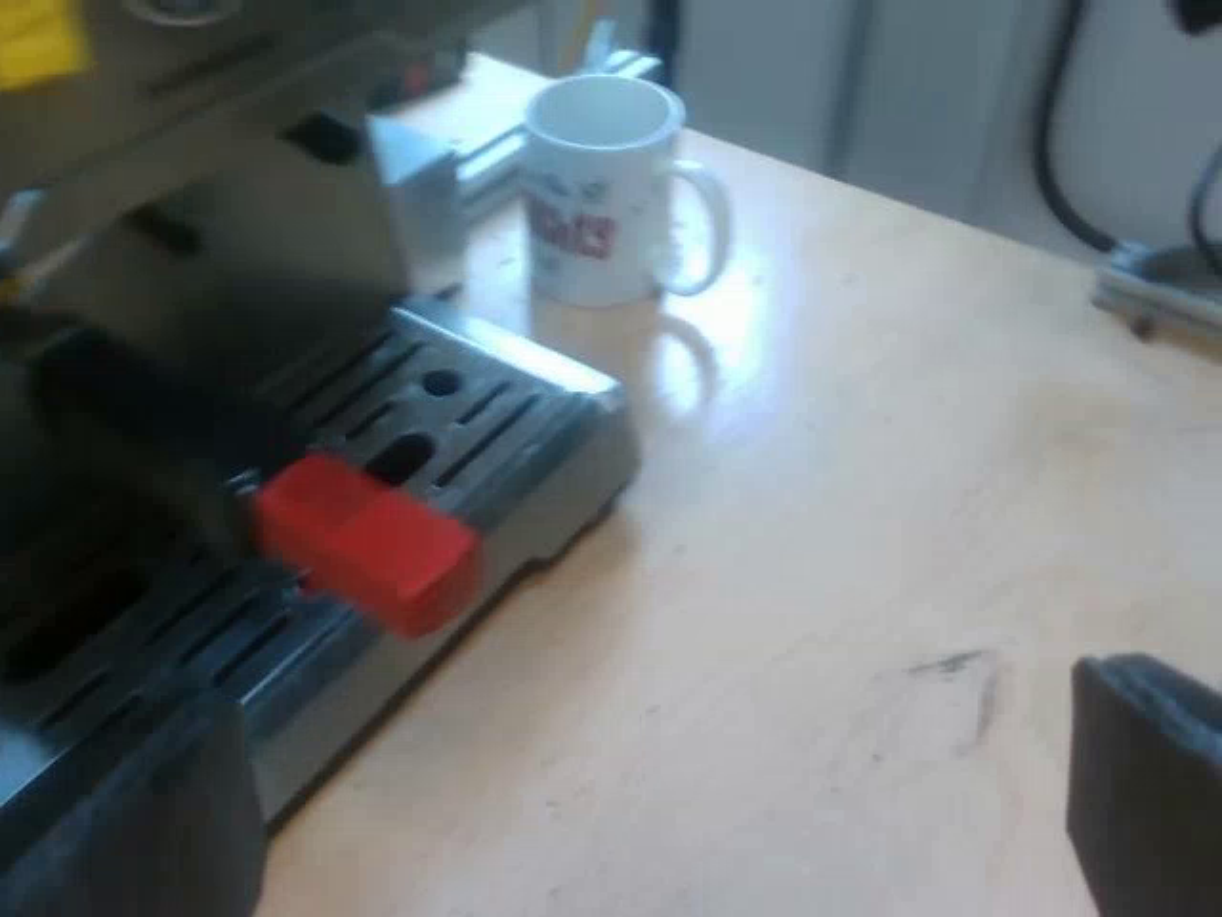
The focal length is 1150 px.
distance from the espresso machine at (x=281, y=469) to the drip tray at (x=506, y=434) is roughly 215 mm
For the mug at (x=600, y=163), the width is 97 mm.
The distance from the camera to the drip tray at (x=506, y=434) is 461 mm.
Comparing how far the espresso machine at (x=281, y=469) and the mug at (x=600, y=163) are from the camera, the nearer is the espresso machine.
